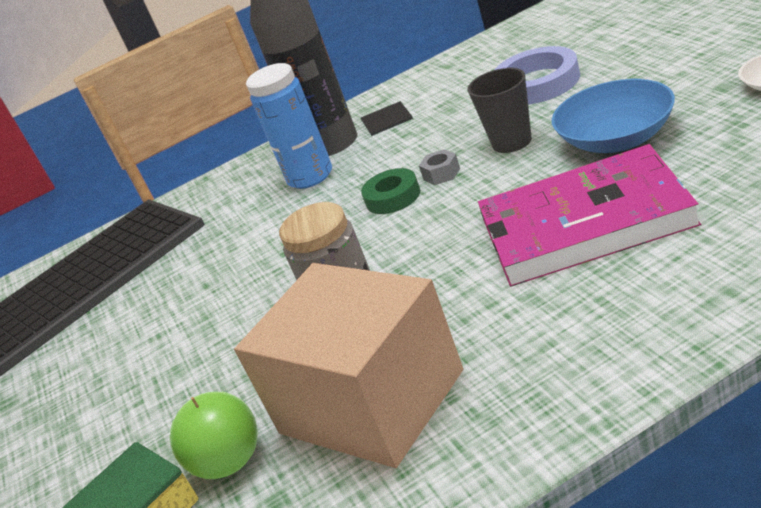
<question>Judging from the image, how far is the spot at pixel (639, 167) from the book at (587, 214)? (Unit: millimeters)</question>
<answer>That's roughly 83 mm.</answer>
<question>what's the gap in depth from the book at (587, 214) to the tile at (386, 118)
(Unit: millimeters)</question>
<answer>About 351 mm.</answer>
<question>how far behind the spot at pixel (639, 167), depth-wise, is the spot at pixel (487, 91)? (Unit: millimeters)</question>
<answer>The spot at pixel (487, 91) is farther by 159 mm.</answer>
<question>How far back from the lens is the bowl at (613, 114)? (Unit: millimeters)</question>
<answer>Maybe 1009 mm.</answer>
